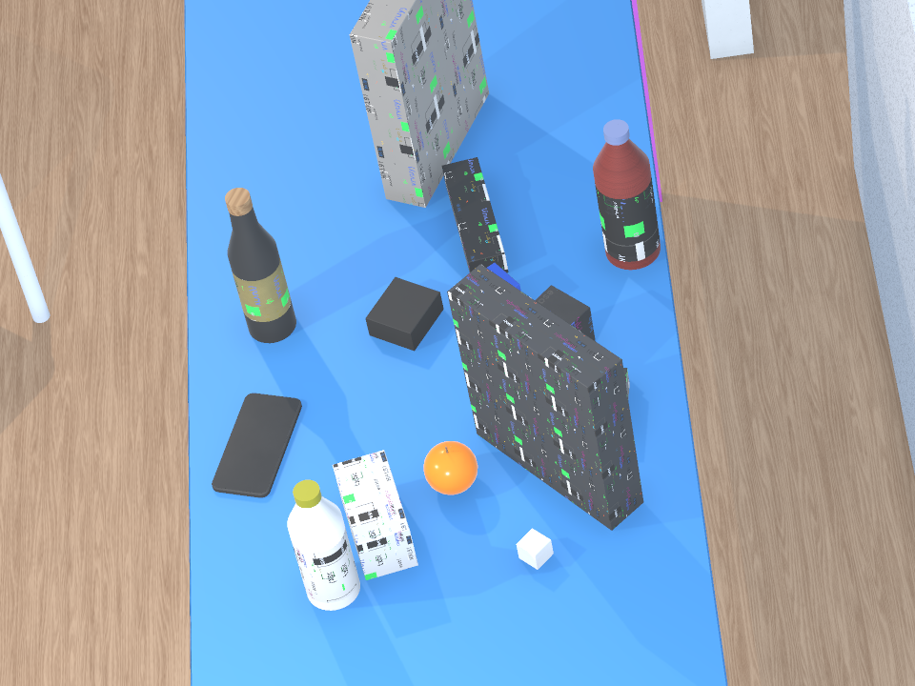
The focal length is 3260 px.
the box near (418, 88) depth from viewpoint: 3.98 metres.
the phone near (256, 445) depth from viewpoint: 3.86 metres.
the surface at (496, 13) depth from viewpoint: 4.30 metres.
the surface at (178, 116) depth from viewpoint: 5.47 metres.
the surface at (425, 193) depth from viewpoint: 4.08 metres.
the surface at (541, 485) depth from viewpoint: 3.78 metres.
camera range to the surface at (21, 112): 5.53 metres.
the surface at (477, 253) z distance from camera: 3.98 metres.
